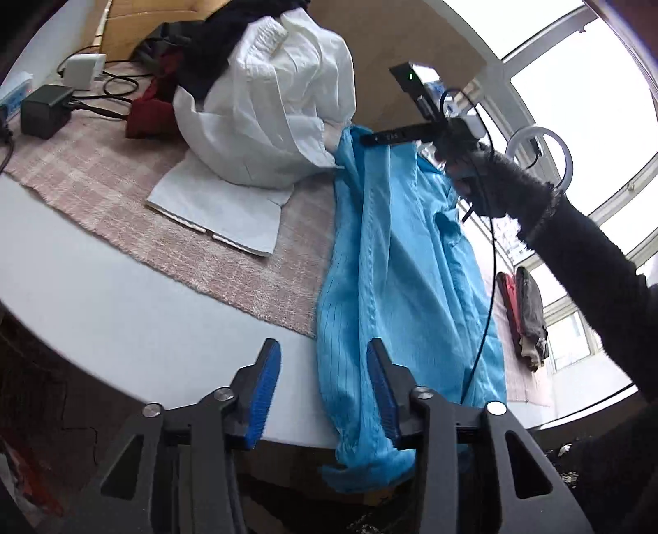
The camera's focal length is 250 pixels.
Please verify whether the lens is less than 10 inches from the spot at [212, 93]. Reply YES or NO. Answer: YES
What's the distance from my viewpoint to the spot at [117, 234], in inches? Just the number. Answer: 5.2
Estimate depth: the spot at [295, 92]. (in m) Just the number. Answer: 0.223
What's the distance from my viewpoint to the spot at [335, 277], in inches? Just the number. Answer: 8.3
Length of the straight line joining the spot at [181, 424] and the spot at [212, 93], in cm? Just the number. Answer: 23.1
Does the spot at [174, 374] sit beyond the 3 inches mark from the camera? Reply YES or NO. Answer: YES
